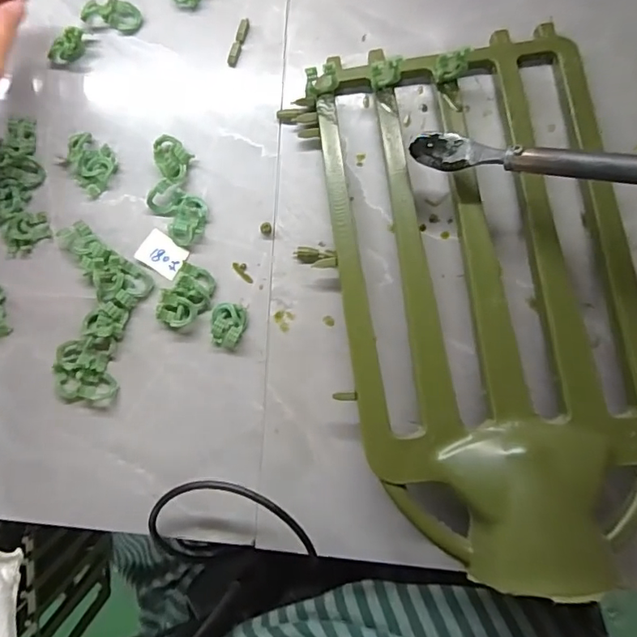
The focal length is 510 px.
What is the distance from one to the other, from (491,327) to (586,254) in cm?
9.5

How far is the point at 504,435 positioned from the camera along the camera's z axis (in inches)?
12.79

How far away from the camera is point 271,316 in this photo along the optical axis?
1.207ft

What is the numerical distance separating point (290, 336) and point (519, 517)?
170mm

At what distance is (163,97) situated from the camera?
366mm

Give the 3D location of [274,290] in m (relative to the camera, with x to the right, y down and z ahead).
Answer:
(-0.033, -0.021, 0.368)

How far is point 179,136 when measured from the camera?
36.5 centimetres

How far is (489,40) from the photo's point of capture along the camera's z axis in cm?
36.6

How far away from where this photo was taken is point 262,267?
0.369 m

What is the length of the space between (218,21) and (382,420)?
312 millimetres

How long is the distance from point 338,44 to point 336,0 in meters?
0.036

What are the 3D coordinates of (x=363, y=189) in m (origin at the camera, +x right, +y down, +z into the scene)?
(0.031, -0.094, 0.367)

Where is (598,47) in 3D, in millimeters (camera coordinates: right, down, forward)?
(195, -192, 368)

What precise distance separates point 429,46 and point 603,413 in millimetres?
268

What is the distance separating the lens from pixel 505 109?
1.172ft

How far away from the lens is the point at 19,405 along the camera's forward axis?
1.210 feet

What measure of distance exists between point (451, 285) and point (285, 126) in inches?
6.52

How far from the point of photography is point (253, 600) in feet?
1.397
